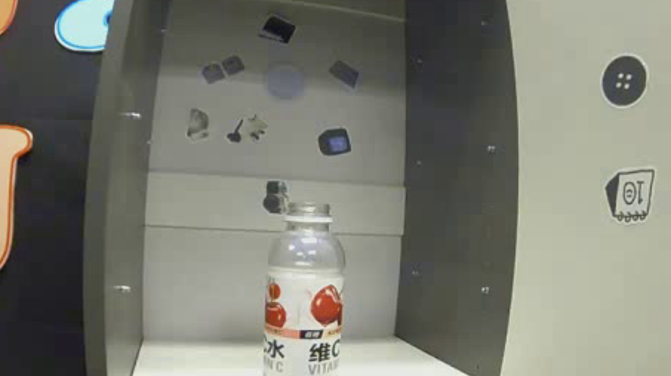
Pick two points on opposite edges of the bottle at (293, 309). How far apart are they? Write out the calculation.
Physical size ≈ 6.0 cm
Opposite edges: (266, 308), (341, 312)
Apparent size = √((341 − 266)² + (312 − 308)²) = 75 px
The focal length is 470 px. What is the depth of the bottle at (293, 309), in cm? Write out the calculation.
Distance from the camera = focal length × physical size / apparent size = 470 × 6.0 / 75 = 37.6 cm
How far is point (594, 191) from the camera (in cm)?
30.0
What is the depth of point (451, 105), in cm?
54.1
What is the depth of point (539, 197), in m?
0.365
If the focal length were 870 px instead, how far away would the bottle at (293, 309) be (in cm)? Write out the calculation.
Distance from the camera = focal length × physical size / apparent size = 870 × 6.0 / 75 = 69.6 cm
